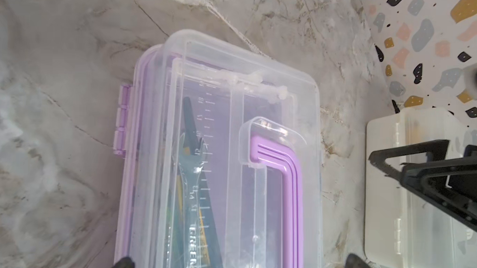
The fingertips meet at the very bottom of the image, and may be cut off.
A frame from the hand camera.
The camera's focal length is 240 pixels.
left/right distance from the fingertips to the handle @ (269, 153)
21mm to the right, more or less.

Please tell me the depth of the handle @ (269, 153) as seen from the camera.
The depth is 171mm.

